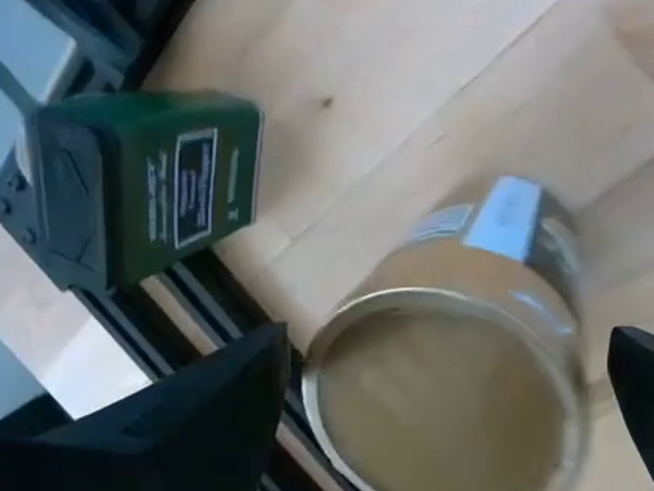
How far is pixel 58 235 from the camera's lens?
0.17 m

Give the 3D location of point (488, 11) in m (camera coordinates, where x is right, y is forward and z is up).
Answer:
(0.055, 0.167, 0.079)

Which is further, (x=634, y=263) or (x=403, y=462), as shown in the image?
(x=634, y=263)

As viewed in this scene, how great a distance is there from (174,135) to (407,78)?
3.35 inches

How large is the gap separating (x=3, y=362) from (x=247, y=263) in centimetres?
221.5

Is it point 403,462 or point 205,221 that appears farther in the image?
point 205,221

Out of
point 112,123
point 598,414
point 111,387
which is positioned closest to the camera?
point 112,123

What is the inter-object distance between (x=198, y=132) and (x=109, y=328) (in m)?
0.14

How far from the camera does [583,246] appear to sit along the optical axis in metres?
0.18

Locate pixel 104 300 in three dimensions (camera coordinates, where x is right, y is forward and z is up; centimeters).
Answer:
(-11.2, 27.2, -2.9)

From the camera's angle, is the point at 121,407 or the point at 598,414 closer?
the point at 121,407

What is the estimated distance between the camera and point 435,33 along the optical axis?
0.18 meters

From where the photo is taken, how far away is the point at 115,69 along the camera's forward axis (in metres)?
0.21

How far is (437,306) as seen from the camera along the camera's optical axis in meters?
0.09

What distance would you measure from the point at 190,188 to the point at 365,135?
0.229 ft

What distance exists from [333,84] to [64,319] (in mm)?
229

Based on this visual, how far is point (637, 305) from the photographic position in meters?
0.17

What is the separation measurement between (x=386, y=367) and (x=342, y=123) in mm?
130

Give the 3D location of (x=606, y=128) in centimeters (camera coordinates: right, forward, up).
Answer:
(9.5, 16.1, 4.0)

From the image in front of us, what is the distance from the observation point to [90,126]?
0.15m

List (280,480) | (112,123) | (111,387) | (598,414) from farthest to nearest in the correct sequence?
(111,387) → (280,480) → (598,414) → (112,123)

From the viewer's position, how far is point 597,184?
0.17 metres

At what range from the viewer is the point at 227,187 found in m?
0.21
